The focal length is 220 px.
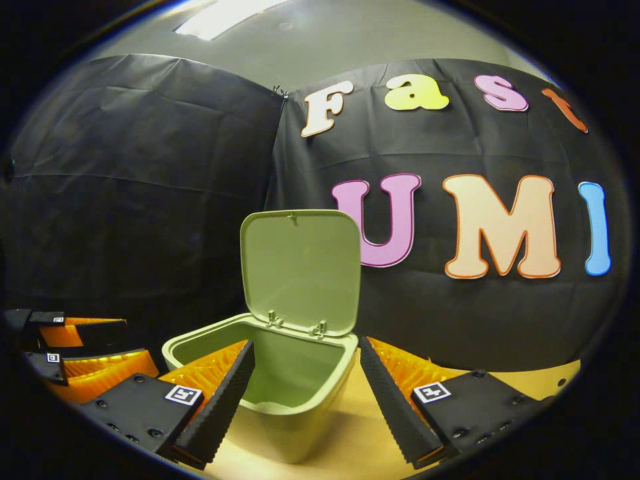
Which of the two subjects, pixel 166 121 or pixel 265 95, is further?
pixel 265 95

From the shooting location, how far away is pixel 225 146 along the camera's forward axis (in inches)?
28.55

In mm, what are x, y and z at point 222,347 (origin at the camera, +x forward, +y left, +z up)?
(278, 158, -198)

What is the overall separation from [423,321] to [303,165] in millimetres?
809

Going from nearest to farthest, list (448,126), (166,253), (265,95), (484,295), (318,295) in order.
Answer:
(318,295) → (484,295) → (448,126) → (166,253) → (265,95)

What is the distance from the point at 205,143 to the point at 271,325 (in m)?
0.782

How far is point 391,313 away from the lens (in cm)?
61.6

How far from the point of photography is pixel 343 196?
0.734 metres

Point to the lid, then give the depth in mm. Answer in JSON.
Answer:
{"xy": [301, 270], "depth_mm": 306}

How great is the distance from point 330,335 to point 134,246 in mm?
721

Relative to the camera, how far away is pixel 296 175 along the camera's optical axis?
0.879 metres

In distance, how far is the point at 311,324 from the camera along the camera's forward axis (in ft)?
1.026

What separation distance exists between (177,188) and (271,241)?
586 mm

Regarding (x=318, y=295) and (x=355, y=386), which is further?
(x=355, y=386)

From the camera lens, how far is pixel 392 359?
4.21 inches

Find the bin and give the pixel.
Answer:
[276,400]

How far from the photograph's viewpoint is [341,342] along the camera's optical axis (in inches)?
11.06

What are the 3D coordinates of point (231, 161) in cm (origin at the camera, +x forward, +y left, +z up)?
(76.0, 35.6, 36.7)

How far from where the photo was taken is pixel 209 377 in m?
0.081
